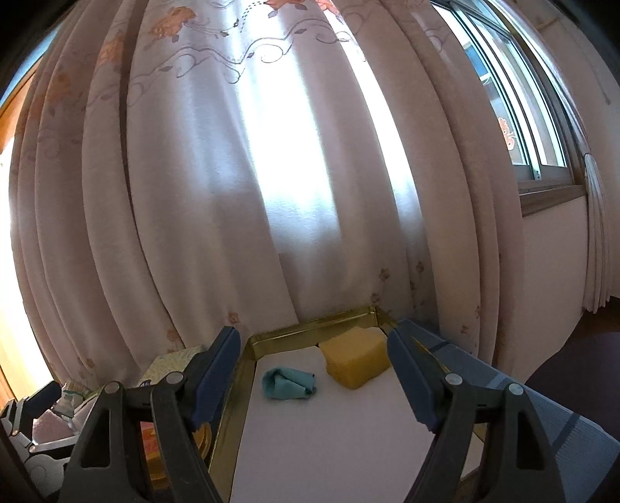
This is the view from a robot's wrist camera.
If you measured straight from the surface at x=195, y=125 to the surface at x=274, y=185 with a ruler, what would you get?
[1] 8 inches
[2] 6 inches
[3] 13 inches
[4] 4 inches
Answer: 2
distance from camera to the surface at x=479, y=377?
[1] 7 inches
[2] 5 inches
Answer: 1
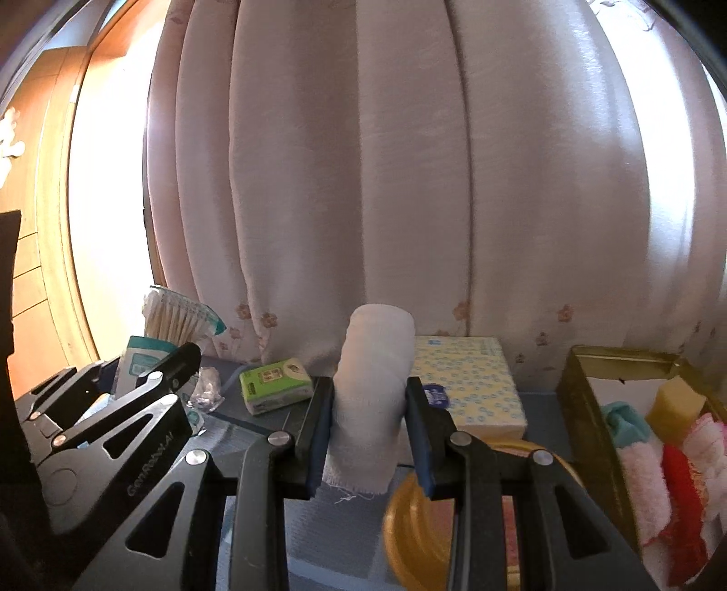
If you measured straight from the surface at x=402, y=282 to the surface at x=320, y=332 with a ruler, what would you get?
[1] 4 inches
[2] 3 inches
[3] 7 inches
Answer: 1
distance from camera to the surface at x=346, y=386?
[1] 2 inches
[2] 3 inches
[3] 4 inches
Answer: 3
